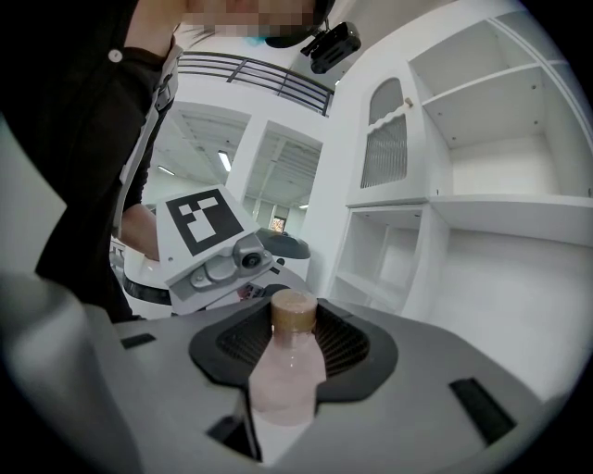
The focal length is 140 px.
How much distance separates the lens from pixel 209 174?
4235mm

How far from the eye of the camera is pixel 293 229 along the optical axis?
534.3 cm

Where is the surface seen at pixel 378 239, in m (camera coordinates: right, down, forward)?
(0.359, 0.019, 0.548)

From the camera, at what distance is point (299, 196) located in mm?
4957

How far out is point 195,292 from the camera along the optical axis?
0.093m

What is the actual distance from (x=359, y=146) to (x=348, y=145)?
716mm

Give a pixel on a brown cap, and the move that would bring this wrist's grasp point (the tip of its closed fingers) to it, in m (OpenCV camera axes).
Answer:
(293, 313), offset (0.006, 0.004, -0.013)

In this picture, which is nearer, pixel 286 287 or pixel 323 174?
pixel 286 287

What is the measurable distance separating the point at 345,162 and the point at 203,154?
3.577m

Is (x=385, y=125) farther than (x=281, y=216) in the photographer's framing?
No

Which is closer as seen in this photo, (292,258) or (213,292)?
(213,292)

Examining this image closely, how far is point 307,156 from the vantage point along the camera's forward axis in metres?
2.500

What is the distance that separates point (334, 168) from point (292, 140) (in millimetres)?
1015

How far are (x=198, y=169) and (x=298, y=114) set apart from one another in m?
4.080

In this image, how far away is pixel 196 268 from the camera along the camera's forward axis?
98mm

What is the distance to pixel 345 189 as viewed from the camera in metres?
1.008

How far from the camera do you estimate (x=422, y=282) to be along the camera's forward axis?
26.7 cm

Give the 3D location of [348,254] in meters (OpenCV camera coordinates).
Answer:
(0.205, 0.074, 0.509)
